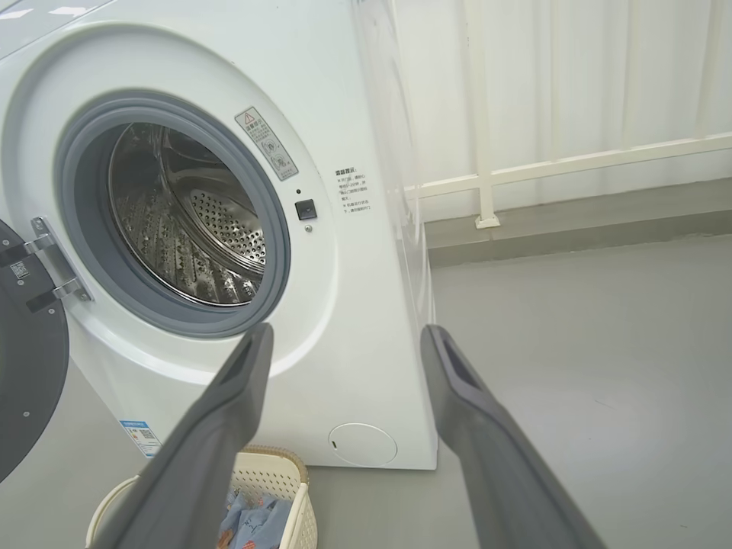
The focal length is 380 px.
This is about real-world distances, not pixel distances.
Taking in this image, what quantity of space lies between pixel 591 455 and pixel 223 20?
69.6 cm

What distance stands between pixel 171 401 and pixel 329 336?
0.314 m

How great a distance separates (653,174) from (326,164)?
4.001 ft

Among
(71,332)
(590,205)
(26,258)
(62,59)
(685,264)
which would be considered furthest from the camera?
(590,205)

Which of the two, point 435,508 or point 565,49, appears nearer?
point 435,508

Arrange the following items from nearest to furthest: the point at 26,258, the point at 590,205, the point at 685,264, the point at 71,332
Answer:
the point at 26,258, the point at 71,332, the point at 685,264, the point at 590,205

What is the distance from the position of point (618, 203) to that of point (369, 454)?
1.087 m

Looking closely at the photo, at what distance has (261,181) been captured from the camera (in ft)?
1.273

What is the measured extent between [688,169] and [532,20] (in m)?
0.649

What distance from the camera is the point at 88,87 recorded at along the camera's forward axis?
36.6 centimetres

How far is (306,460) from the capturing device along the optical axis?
23.07 inches

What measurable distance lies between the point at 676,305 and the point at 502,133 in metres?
0.612

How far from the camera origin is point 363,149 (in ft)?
1.129

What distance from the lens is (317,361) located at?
18.82 inches

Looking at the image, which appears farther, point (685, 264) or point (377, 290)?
point (685, 264)

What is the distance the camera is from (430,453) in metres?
0.529

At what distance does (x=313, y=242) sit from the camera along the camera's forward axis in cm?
41.7

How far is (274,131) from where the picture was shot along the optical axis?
0.363 meters

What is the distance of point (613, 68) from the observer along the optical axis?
99.3 centimetres

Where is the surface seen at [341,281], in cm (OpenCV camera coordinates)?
(-2.9, 0.8, 41.6)

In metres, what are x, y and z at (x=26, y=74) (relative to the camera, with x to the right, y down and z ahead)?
(-0.362, -0.215, 0.353)

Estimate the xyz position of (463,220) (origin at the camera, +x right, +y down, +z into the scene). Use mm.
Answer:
(311, -174, 1250)

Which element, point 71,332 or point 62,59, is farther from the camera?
point 71,332
